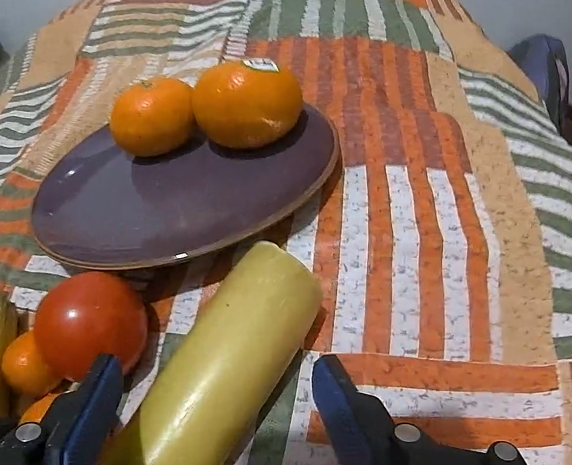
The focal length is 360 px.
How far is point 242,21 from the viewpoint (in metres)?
0.332

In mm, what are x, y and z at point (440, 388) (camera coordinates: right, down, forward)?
(63, 58, 122)

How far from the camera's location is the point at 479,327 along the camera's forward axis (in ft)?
0.448

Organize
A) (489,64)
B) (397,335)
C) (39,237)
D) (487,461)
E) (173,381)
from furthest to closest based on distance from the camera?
1. (489,64)
2. (39,237)
3. (397,335)
4. (173,381)
5. (487,461)

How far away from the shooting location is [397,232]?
164mm

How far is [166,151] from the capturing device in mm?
227

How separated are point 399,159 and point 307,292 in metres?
0.113

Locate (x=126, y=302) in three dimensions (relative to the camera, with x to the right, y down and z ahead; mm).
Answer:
(-61, 27, 128)

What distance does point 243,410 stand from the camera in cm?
10.5

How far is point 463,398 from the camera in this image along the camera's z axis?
0.390ft

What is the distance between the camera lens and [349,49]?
0.294 meters

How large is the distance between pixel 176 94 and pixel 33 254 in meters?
0.141

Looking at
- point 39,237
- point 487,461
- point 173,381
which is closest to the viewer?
point 487,461

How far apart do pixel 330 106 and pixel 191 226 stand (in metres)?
0.136

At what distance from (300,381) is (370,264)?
5.9 centimetres

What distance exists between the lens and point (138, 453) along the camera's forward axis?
0.089 metres

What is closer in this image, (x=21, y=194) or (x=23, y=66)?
(x=21, y=194)

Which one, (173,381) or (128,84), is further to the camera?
(128,84)

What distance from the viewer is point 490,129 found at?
0.212m

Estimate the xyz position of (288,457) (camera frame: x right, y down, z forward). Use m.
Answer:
(0.004, 0.078, 0.109)

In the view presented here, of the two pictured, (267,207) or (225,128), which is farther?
(225,128)

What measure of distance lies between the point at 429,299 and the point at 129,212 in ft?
0.539

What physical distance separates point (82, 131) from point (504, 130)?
338 millimetres
